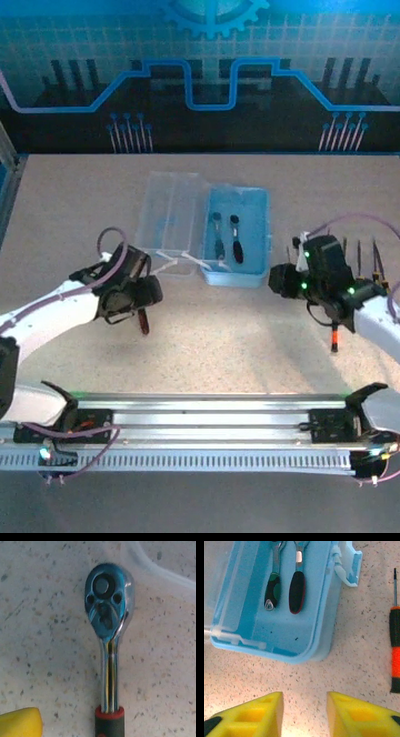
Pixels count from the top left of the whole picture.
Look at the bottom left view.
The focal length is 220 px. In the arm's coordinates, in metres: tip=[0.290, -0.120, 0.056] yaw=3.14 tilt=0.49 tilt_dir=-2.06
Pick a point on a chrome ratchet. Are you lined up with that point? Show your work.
Chrome ratchet: at (108, 603)
Spot straight below the gripper: (110, 698)
Gap right in the image ≈ -0.002 m
Gap up in the image ≈ 0.054 m
Image right, in the arm's axes = (cos(yaw), sin(yaw)) = (cos(3.14), sin(3.14)) = (-1.000, 0.002)
Image up, in the arm's axes = (-sin(yaw), cos(yaw)) = (-0.002, -1.000)
Move = gap right * image right + gap up * image up = -0.002 * (-1.000, 0.002) + 0.054 * (-0.002, -1.000) = (0.002, -0.054) m
Target = tip + move = (0.290, -0.120) + (0.002, -0.054) = (0.292, -0.174) m
Length of the move = sqrt(0.002^2 + (-0.054)^2) = 0.054 m
Lined up (within 0.02 m)? 0.054 >= 0.02, so no
